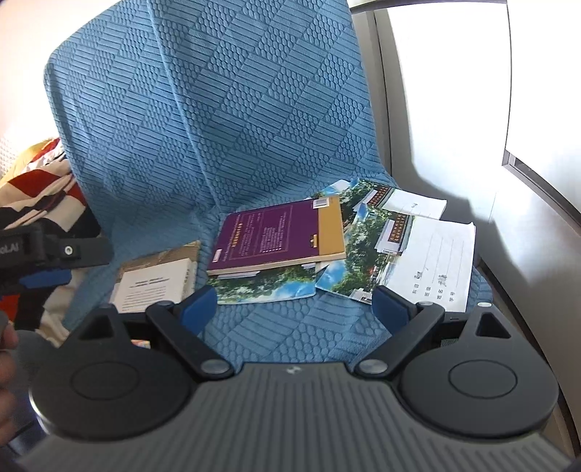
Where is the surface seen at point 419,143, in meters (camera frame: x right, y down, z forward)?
(0.254, -0.172, 0.491)

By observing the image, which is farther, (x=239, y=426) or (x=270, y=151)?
(x=270, y=151)

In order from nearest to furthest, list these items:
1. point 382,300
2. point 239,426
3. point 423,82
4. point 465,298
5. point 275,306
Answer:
1. point 239,426
2. point 382,300
3. point 465,298
4. point 275,306
5. point 423,82

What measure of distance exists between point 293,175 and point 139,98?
0.349m

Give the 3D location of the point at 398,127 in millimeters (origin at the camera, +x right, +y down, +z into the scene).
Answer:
(232, -226, 547)

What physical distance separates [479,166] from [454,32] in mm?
211

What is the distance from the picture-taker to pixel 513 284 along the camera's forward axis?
12.29 inches

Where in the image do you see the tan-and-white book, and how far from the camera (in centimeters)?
[156, 280], 40.2 centimeters

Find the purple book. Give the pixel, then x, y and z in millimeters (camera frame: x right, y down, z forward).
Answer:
[276, 236], at (-30, 14, 422)

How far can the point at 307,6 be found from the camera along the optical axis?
34.3cm

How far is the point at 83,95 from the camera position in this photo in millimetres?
388

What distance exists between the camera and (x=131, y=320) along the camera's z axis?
0.242 ft

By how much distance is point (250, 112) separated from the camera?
1.439 ft

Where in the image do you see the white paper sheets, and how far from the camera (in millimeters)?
(443,254), 318 millimeters

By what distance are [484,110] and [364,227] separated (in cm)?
25.6

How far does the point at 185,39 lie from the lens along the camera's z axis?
1.136 feet

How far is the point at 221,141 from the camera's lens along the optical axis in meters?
0.458

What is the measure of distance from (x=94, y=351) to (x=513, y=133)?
1.358ft

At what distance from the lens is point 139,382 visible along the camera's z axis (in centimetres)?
4.5
